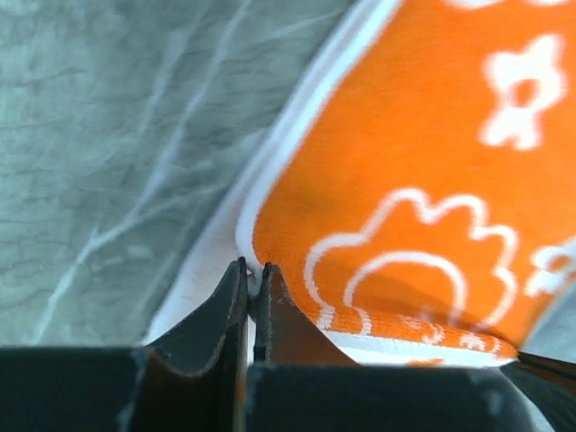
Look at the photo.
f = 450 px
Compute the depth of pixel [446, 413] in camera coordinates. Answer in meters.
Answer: Roughly 0.031 meters.
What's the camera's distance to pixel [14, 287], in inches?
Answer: I'd estimate 5.8 inches.
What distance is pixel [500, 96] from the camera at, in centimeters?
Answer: About 19.4 centimeters from the camera.
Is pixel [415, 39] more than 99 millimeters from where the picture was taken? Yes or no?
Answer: yes
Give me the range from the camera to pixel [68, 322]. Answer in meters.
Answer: I'd say 0.164 meters.
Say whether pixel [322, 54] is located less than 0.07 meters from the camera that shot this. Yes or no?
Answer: no
